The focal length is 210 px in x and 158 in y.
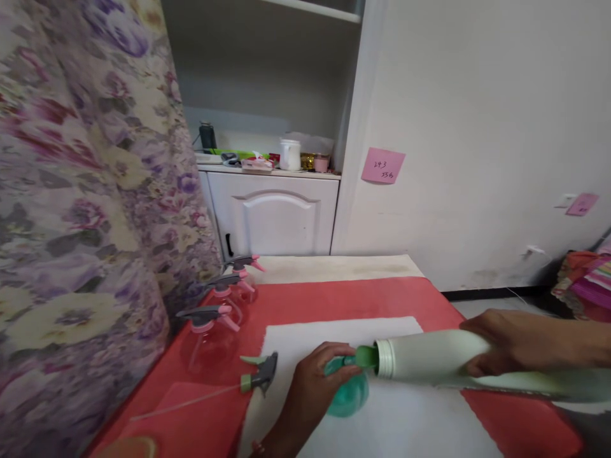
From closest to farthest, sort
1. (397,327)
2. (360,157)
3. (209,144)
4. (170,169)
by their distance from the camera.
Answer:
1. (397,327)
2. (170,169)
3. (360,157)
4. (209,144)

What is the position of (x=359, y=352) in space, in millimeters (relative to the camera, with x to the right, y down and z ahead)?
(84, 249, 308)

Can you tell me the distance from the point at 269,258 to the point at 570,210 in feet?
4.82

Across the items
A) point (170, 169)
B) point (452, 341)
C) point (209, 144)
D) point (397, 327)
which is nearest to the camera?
point (452, 341)

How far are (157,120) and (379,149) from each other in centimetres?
56.6

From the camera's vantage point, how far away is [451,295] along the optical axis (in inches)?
52.03

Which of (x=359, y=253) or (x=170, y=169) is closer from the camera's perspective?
(x=170, y=169)

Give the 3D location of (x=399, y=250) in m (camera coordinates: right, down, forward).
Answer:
(0.433, 0.131, 0.890)

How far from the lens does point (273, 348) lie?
45.6cm

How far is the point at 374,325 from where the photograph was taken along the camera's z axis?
1.600 ft

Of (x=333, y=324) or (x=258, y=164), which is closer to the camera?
(x=333, y=324)

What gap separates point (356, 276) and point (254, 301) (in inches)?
13.64

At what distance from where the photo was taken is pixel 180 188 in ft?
1.96

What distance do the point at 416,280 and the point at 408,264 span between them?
0.13 meters

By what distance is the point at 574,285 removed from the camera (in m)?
0.85

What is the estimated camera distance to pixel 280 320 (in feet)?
1.79

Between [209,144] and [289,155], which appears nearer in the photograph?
[289,155]

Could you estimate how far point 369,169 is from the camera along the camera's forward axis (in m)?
0.68

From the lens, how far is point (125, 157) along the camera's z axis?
19.43 inches

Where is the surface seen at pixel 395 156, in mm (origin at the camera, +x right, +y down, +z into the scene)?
(309, -334, 665)

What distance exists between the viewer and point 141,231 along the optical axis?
55.9cm

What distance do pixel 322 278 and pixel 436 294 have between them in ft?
1.29

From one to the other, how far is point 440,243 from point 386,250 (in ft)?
1.03
